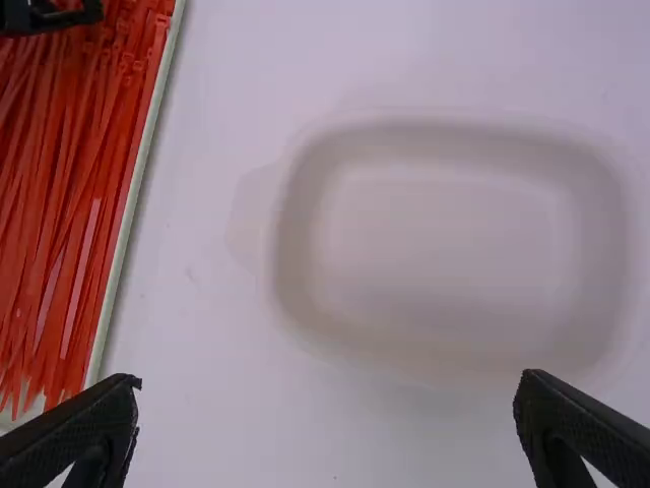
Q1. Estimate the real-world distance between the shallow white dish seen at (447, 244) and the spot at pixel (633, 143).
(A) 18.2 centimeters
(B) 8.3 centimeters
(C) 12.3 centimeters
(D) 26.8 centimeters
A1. C

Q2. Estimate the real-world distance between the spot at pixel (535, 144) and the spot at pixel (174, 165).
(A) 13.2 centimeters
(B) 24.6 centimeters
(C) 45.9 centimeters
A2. B

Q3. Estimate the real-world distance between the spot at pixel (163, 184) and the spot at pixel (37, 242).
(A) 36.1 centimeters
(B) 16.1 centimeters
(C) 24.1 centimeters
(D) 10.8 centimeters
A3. D

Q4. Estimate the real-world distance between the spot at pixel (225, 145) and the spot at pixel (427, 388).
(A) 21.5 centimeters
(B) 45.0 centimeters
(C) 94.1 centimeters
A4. A

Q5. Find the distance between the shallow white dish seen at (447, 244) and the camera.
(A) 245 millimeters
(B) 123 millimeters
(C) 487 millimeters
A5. A

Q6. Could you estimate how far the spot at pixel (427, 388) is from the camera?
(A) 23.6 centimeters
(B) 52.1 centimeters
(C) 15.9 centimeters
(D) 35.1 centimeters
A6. A

